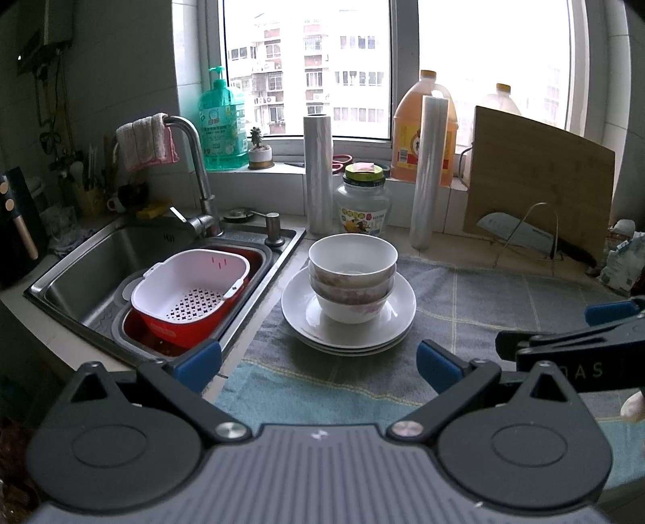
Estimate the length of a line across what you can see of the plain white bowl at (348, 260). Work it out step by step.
Actual size ≈ 10.5 cm
Edge pixels: (310, 260), (396, 260)
Size in pixels = 396 - 310 = 86 px
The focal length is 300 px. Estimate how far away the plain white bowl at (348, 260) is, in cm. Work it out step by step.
Distance from the camera = focal length · actual size / size in pixels = 300 · 10.5 / 86 = 36.6 cm
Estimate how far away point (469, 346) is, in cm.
36.7
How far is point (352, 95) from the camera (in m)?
0.67
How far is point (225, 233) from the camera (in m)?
0.67
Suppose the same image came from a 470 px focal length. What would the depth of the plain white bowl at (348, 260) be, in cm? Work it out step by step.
Distance from the camera = focal length · actual size / size in pixels = 470 · 10.5 / 86 = 57.4 cm
